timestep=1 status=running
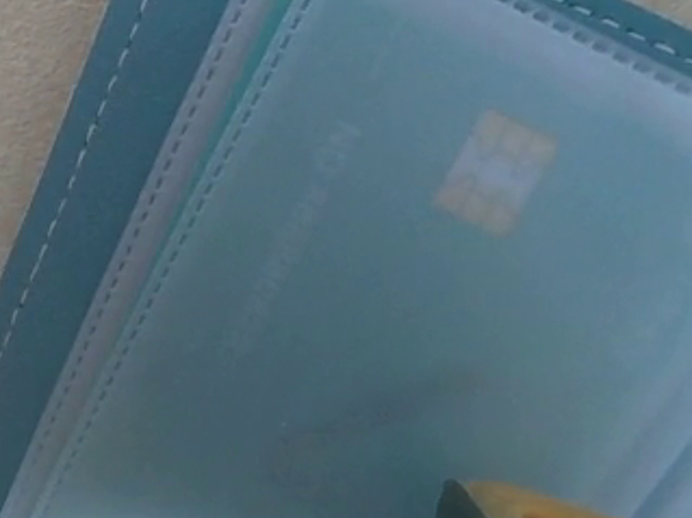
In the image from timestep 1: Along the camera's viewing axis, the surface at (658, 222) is 4 inches out.
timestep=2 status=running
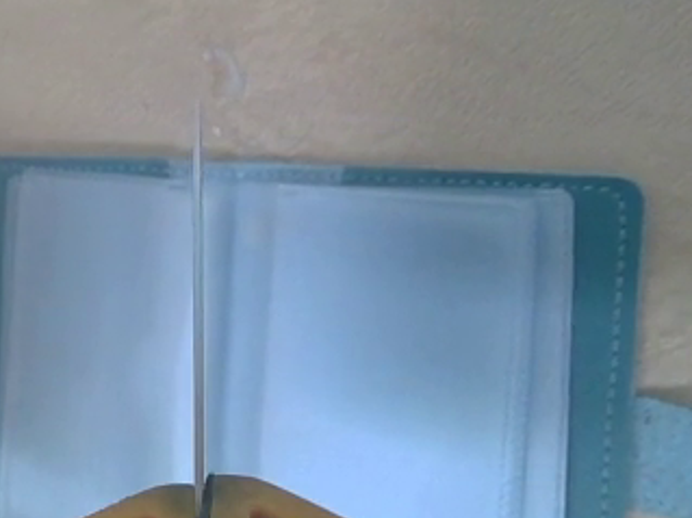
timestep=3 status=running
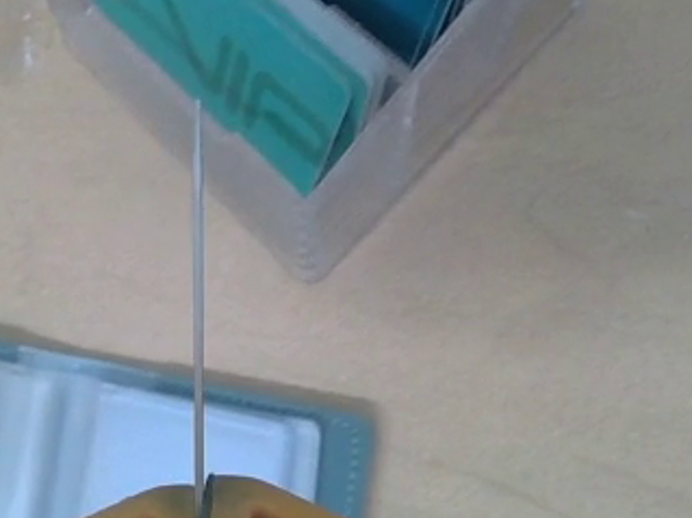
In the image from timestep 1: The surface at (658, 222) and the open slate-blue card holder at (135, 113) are 2 inches apart.
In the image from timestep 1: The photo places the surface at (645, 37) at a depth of 4 inches.
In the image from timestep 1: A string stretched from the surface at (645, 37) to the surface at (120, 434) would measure 3 inches.
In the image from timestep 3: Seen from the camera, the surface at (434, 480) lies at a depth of 8 inches.
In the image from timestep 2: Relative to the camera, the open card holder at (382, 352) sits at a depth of 7 inches.
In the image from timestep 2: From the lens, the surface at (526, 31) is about 7 inches away.
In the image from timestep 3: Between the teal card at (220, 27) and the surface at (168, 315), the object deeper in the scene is the surface at (168, 315).
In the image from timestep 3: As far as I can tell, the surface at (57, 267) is 9 inches from the camera.
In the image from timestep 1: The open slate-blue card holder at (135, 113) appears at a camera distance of 4 inches.
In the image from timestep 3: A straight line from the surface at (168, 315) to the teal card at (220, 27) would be 3 inches long.
